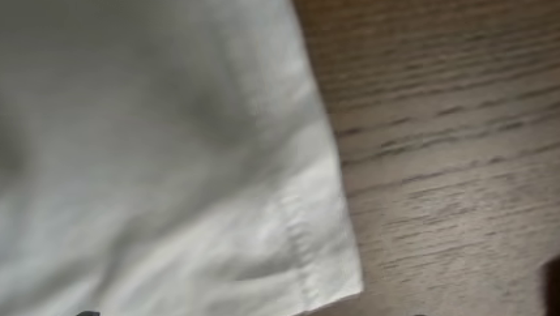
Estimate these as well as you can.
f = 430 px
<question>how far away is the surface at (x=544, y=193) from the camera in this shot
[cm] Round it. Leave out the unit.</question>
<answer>14</answer>
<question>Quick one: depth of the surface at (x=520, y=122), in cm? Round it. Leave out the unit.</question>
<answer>13</answer>
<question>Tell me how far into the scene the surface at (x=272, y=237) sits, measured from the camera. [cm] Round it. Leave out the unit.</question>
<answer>13</answer>
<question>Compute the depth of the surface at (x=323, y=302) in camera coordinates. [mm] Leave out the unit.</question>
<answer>147</answer>
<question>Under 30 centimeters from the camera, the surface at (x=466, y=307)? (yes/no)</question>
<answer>yes</answer>
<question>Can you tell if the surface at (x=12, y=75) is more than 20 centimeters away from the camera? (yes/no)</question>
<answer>no</answer>
